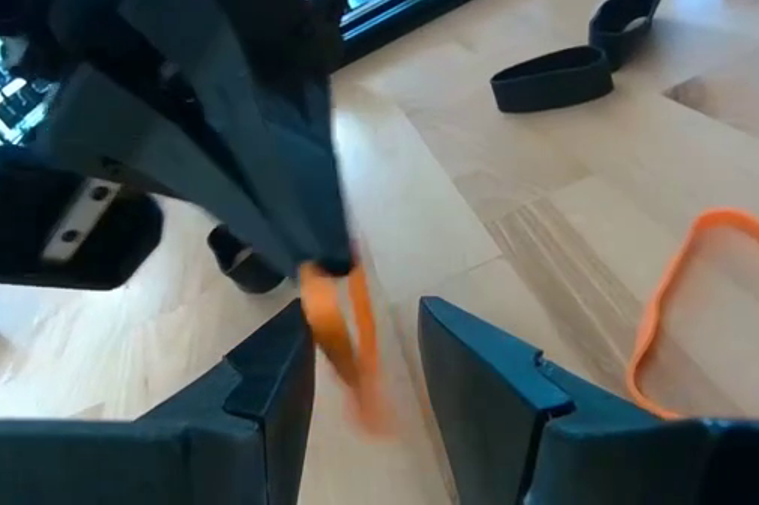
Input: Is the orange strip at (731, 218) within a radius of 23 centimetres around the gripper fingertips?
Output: yes
